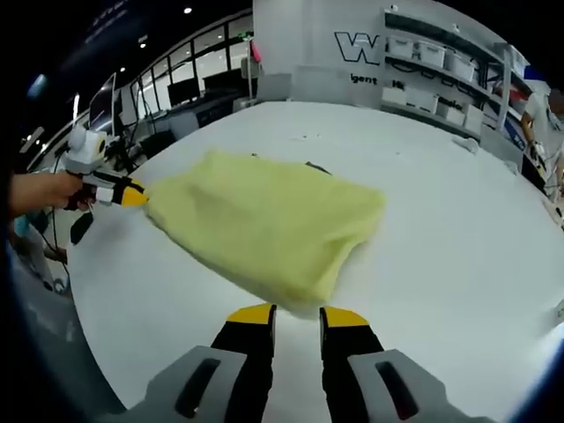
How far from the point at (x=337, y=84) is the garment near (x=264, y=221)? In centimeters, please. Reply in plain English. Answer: The garment near (x=264, y=221) and the point at (x=337, y=84) sit about 149.6 centimetres from each other.
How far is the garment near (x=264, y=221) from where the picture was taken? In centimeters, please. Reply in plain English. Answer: The range from the camera to the garment near (x=264, y=221) is 20.2 centimetres.
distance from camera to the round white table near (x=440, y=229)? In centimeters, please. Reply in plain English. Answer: In camera coordinates, the round white table near (x=440, y=229) has a depth of 19.5 centimetres.
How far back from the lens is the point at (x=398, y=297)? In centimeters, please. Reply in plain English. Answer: The distance from the camera to the point at (x=398, y=297) comes out to 14.2 centimetres.
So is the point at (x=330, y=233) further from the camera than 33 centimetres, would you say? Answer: No.
